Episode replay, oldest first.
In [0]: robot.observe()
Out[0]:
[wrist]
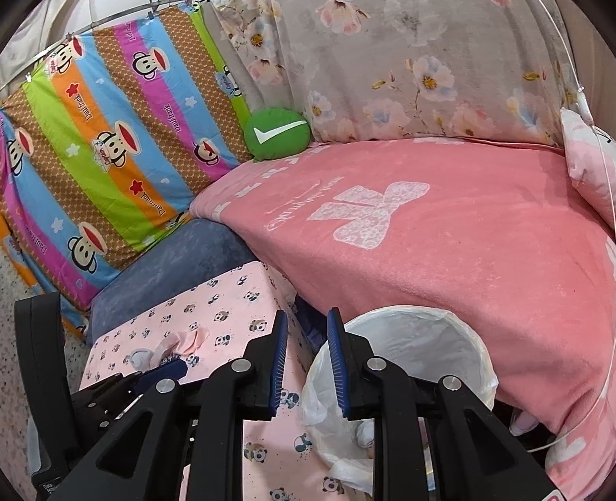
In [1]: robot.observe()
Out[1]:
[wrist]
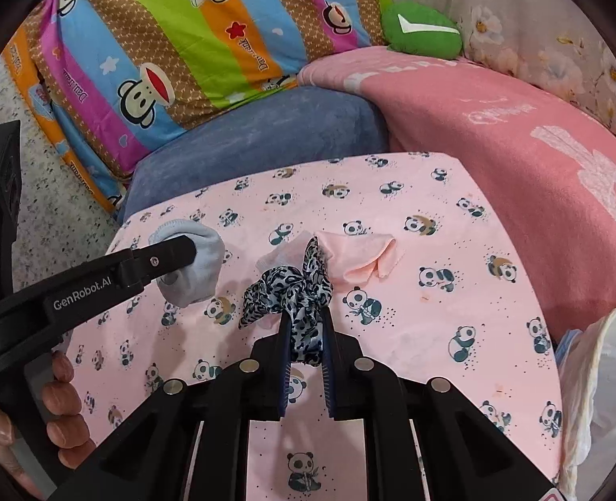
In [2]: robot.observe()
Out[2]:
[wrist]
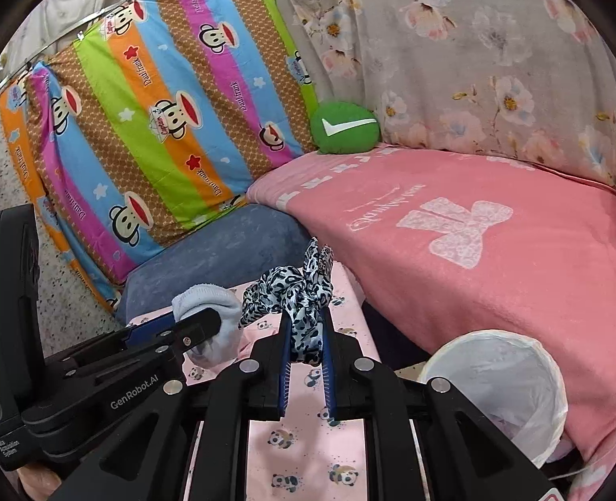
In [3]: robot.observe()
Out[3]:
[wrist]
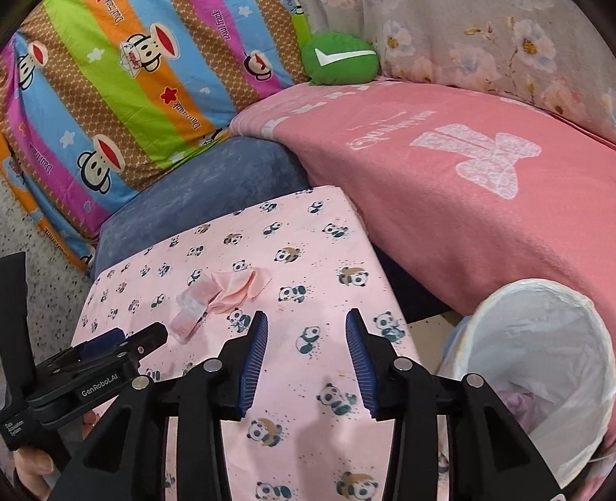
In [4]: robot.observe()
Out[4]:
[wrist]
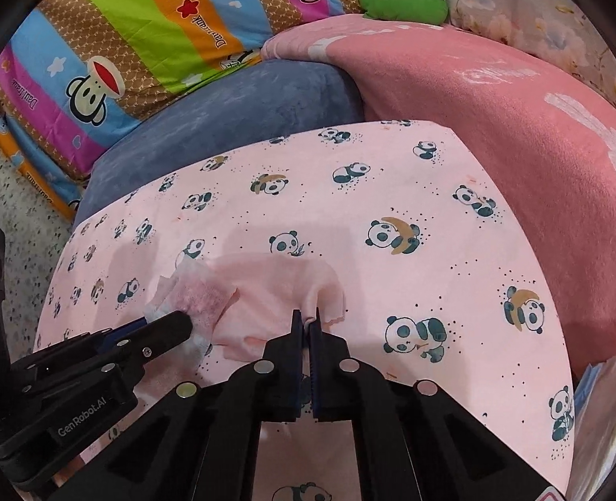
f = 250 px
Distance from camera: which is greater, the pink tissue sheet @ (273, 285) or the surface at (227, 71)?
The surface at (227, 71)
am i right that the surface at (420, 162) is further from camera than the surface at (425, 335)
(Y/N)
Y
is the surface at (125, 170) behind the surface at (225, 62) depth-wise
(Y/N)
N
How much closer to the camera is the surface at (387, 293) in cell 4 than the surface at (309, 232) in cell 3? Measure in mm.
232 millimetres
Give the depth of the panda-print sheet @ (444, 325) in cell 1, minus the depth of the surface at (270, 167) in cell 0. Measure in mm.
-916 millimetres
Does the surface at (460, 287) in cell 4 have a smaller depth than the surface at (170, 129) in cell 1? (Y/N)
Y
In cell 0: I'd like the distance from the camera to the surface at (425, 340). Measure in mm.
344 millimetres
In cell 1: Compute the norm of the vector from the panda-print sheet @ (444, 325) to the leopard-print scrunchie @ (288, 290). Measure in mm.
136 millimetres
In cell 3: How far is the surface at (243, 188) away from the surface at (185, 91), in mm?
502 millimetres
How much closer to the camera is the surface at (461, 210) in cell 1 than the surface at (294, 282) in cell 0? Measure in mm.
414 millimetres
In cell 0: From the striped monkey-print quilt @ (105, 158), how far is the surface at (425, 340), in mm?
1217 millimetres
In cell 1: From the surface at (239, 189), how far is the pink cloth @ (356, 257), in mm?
229 millimetres
